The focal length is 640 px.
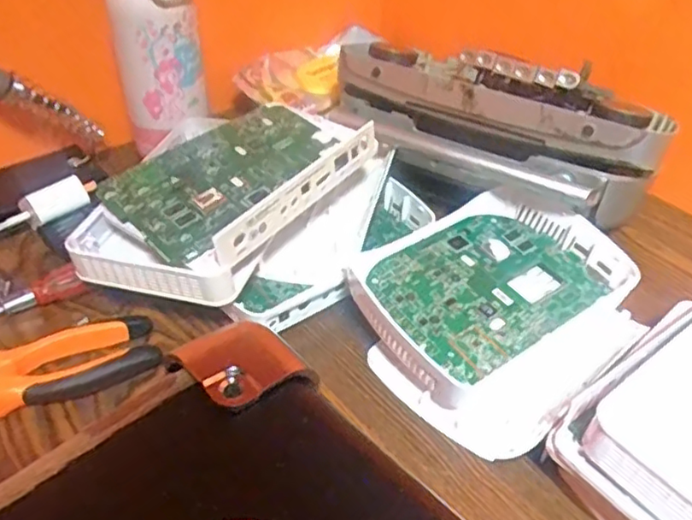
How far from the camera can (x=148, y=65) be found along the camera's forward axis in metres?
0.50

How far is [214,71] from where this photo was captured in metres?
0.56

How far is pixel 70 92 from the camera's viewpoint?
2.331 feet

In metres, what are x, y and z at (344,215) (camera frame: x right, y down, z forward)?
(-0.001, -0.033, 0.477)

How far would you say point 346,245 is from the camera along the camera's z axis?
0.45m

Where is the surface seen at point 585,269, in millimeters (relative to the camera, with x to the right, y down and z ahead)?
(172, 7, 459)

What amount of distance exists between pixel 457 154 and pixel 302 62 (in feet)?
0.82

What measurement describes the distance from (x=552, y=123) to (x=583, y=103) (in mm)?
45

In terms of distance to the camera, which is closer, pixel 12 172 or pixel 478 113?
pixel 478 113

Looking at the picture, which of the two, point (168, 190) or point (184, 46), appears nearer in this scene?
point (168, 190)

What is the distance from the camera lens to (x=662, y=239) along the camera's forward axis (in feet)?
1.75

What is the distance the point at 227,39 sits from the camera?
1.813ft

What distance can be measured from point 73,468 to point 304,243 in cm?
35.0

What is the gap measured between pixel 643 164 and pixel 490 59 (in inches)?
5.45

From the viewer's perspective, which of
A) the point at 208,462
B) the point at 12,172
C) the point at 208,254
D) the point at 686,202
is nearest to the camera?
the point at 208,462

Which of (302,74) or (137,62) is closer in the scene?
(137,62)

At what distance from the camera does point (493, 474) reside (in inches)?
14.67

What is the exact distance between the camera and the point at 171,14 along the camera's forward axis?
1.543ft

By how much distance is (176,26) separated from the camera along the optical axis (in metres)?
0.48

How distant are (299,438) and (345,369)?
0.876 feet

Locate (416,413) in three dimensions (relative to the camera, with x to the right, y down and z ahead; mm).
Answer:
(45, 97, 403)

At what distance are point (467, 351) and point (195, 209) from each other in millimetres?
199

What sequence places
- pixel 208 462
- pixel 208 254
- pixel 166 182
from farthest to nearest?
pixel 166 182 > pixel 208 254 > pixel 208 462
